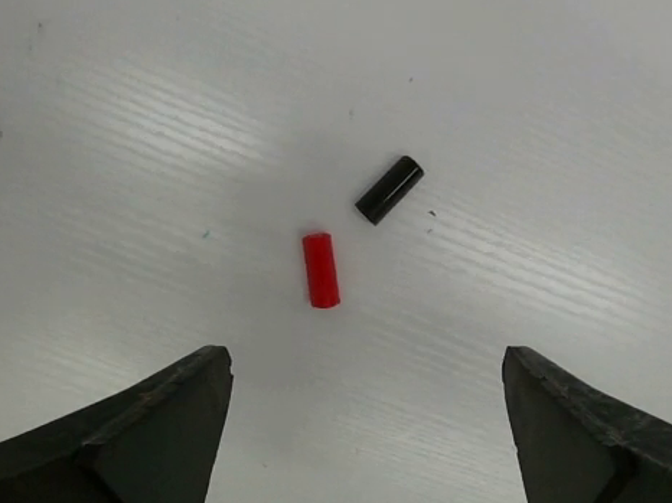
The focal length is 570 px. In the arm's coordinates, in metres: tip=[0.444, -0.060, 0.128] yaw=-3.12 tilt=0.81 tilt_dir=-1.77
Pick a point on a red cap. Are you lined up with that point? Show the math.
Red cap: pixel (317, 244)
Spot straight below the gripper: (325, 310)
Offset right in the picture: about -0.003 m
Offset up in the picture: about 0.028 m
Picture right, in the arm's axes = (cos(yaw), sin(yaw)) = (cos(-3.12), sin(-3.12)) = (-1.000, -0.022)
Picture up, in the arm's axes = (-sin(yaw), cos(yaw)) = (0.022, -1.000)
Move = offset right * picture right + offset up * picture up = -0.003 * (-1.000, -0.022) + 0.028 * (0.022, -1.000) = (0.004, -0.028) m
New position = tip + move = (0.444, -0.060) + (0.004, -0.028) = (0.448, -0.088) m
Length of the move = sqrt(0.004^2 + (-0.028)^2) = 0.028 m
Lined up (within 0.02 m)? 0.028 >= 0.02, so no
